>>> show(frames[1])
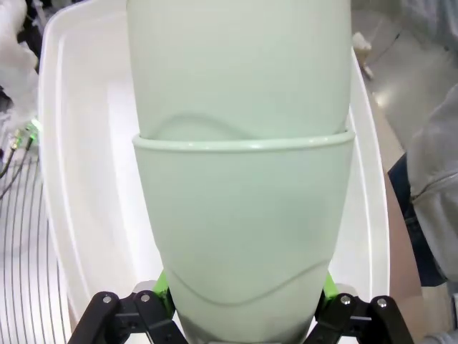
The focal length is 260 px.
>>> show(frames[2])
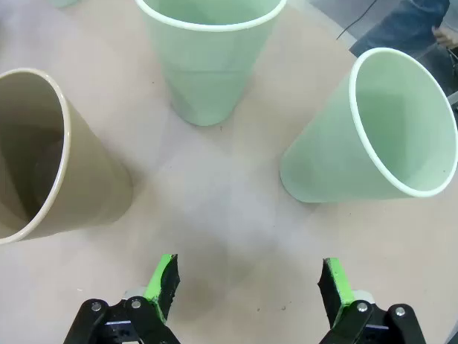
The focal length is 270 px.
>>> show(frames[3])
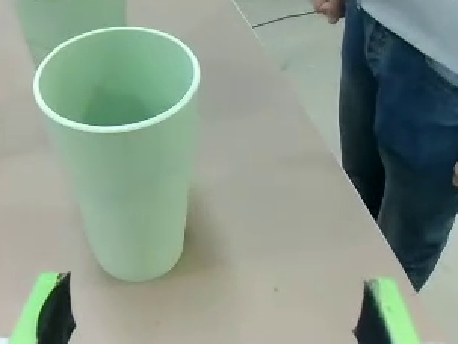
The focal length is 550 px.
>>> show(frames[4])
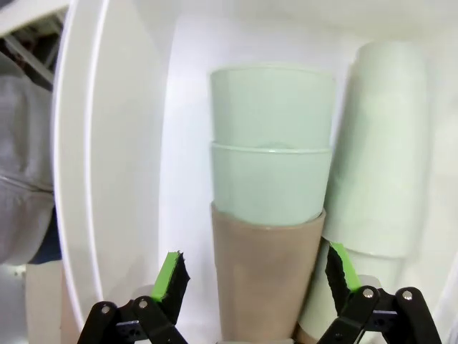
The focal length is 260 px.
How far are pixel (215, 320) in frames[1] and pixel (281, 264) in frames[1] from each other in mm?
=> 34 millimeters
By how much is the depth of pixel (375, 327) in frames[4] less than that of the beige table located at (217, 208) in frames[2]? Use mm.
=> 171 millimeters
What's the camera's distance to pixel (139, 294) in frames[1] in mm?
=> 94 millimeters
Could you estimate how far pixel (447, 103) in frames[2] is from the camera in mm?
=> 125 millimeters
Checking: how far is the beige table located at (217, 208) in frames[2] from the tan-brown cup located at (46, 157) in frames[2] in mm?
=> 193 millimeters
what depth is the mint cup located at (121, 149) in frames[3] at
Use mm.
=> 257 millimeters
